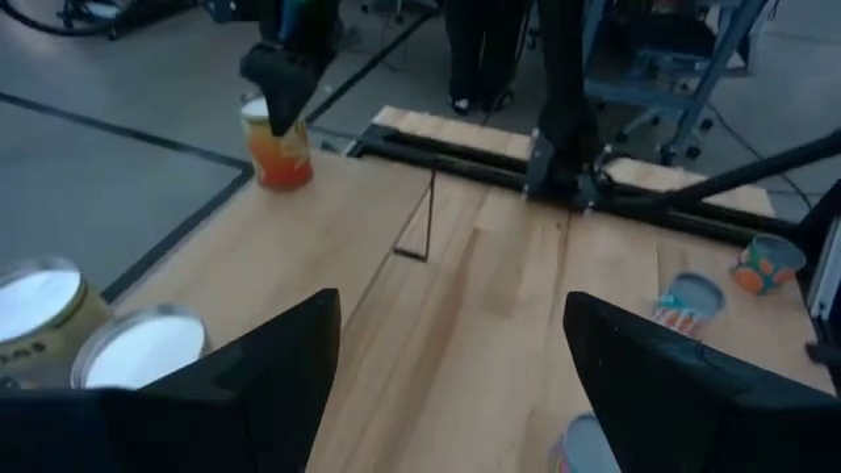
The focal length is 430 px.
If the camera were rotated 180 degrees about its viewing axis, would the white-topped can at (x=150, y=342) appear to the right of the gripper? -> Yes
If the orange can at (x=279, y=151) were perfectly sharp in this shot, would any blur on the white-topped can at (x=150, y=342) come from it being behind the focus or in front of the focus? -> In front of the focus
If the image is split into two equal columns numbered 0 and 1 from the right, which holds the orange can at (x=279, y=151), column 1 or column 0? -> Column 1
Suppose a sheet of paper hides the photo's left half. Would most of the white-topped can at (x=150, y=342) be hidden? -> Yes
